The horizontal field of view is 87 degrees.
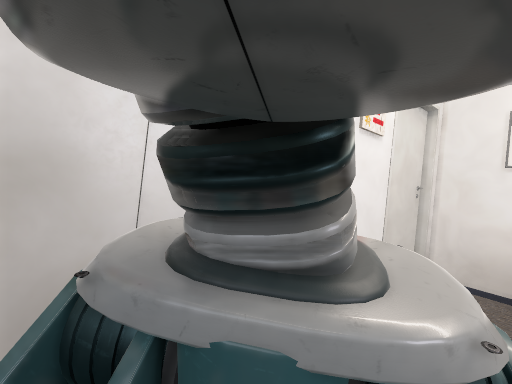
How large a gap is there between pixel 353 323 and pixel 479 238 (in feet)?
11.430

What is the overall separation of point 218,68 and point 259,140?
2.33 inches

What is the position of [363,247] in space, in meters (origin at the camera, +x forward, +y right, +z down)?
(0.226, 0.090, 0.046)

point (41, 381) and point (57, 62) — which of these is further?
point (41, 381)

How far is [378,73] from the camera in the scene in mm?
70

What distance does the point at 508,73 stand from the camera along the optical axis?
0.207ft

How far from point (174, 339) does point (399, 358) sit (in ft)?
0.387

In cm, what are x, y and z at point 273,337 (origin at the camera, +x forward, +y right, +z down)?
(13.9, 0.9, 7.5)

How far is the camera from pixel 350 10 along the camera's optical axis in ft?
0.159

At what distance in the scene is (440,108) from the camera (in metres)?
3.125

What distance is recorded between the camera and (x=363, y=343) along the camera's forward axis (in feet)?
0.435

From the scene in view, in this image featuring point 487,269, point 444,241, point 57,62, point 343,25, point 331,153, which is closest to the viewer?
point 343,25

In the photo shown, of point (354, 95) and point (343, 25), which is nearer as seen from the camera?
point (343, 25)

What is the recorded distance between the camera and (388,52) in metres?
0.060

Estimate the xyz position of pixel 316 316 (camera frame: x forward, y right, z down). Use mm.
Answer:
(142, 32, 65)

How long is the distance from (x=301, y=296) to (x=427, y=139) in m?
3.643

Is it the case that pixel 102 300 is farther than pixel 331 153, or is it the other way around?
pixel 102 300

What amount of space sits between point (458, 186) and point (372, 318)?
355.7 cm

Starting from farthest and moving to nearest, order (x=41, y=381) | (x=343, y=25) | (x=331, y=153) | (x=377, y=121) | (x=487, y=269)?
(x=487, y=269) → (x=377, y=121) → (x=41, y=381) → (x=331, y=153) → (x=343, y=25)

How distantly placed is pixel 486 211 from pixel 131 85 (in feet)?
11.733

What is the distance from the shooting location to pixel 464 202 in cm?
290.7

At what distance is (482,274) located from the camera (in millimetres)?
2726

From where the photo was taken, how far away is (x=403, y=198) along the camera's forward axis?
293.9 cm
